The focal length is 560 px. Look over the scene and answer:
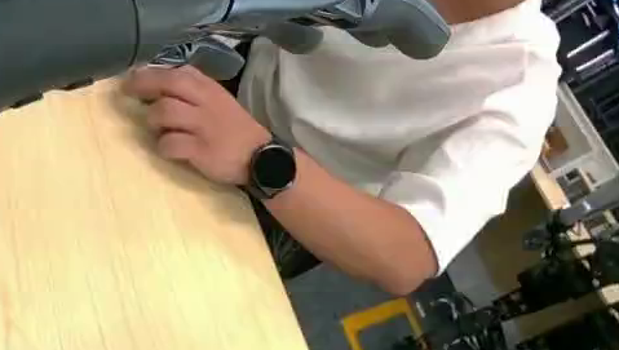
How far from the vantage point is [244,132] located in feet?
1.695

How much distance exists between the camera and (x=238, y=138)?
1.680ft

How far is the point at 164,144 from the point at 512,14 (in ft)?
1.389

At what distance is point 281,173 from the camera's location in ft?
1.695

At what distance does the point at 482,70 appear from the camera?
639mm

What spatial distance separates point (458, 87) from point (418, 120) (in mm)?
61

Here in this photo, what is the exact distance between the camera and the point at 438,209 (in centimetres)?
59.1

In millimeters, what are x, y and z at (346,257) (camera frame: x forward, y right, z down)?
(558, 37, 83)

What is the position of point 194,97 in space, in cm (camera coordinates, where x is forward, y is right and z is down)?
(49.4, -10.3, -6.9)

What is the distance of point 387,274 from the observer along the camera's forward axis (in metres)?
0.573

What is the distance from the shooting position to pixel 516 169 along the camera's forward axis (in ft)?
2.110

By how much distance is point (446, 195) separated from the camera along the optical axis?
59.4cm

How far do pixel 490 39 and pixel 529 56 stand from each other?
50 mm

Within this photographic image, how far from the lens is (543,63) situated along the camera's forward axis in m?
0.657

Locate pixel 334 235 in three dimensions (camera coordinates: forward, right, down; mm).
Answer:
(545, 24, 59)
